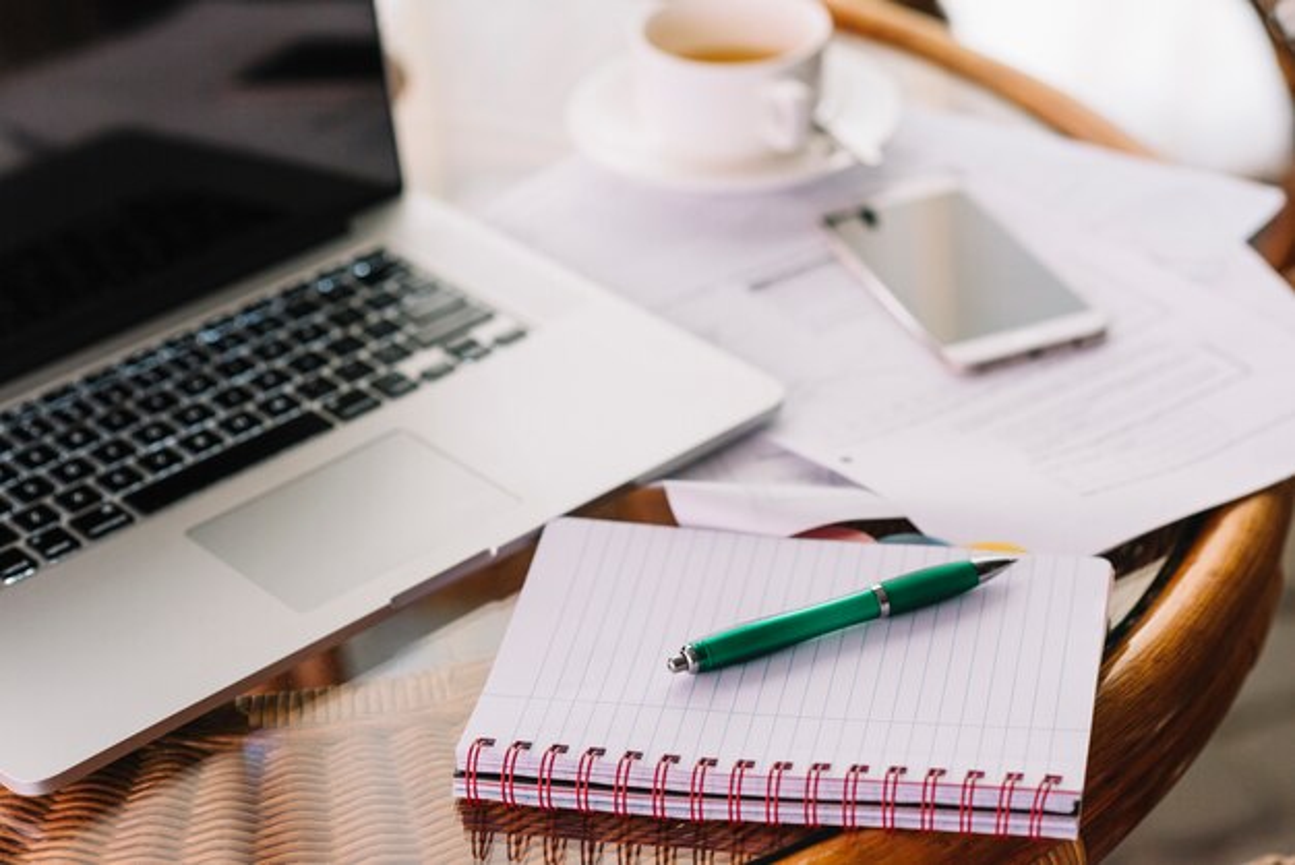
Measured in 3D, the distance from the laptop key at (226, 462) to the spiral notebook at (797, 706) is 29 cm.
To fit around the green pen, the fingers should spread 1 cm.
The span of the smartphone from edge to edge is 6 cm.
From the camera's viewpoint, the closer of the white saucer and the spiral notebook is the spiral notebook.
The true length of the white saucer, not its pixel size, is 16 cm.
From the viewpoint of this photo, the smartphone is 114 cm away.
